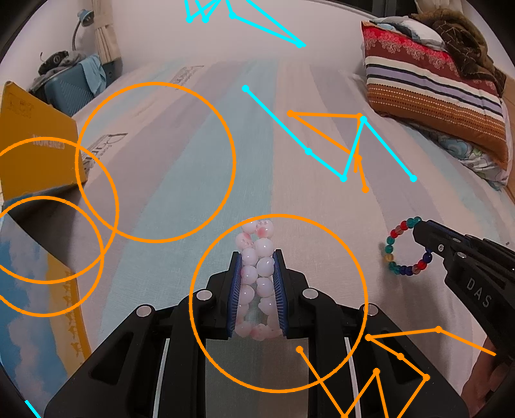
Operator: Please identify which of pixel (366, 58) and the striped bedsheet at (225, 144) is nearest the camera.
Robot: the striped bedsheet at (225, 144)
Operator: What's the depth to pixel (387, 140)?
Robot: roughly 39.3 centimeters
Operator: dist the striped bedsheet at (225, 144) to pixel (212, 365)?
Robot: roughly 30.4 centimeters
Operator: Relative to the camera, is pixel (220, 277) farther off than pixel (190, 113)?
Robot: no
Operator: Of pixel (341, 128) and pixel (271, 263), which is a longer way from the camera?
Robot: pixel (341, 128)
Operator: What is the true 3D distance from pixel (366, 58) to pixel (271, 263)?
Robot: roughly 79.9 centimeters
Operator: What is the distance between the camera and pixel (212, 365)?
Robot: roughly 11.6 centimeters
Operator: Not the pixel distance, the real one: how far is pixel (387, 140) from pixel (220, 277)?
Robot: roughly 50.6 centimeters
